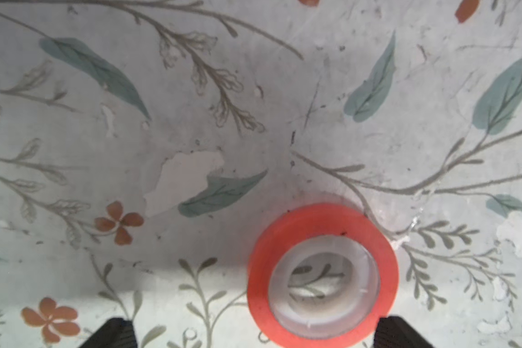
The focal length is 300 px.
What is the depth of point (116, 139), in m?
0.095
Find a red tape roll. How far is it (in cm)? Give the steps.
Pixel: (324, 218)
Endpoints: (248, 274), (397, 282)
Apparent size = √((397 − 248)² + (282 − 274)²) = 149 px
Physical size ≈ 5.5 cm
Depth = focal length × physical size / apparent size = 300 × 5.5 / 149 = 11.1 cm
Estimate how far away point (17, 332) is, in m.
0.112
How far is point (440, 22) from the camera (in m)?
0.091
